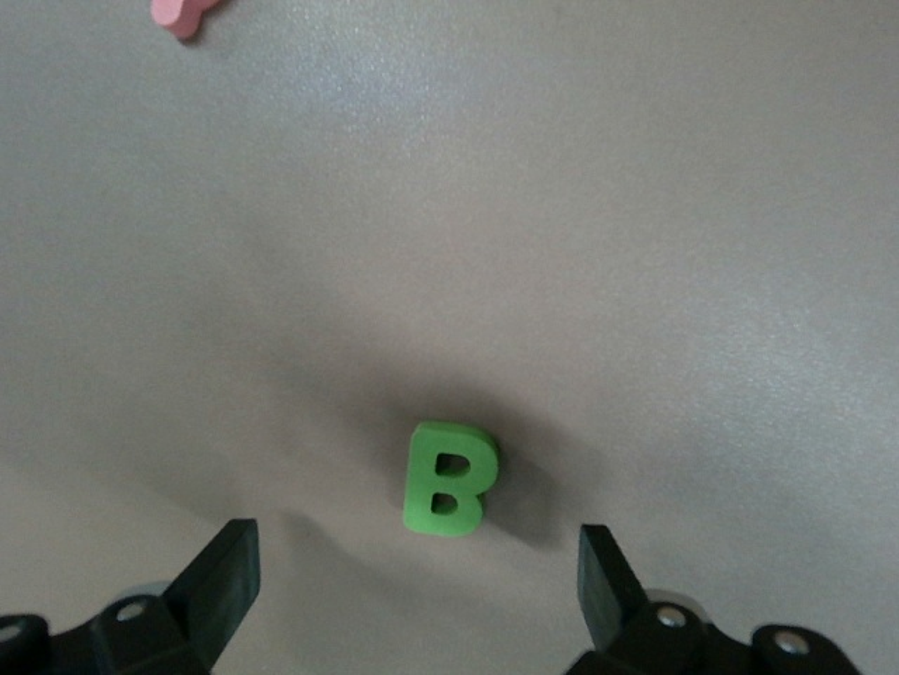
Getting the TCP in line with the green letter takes 0.010 m to the right and 0.030 m up.
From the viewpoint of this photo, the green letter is 0.155 m away.
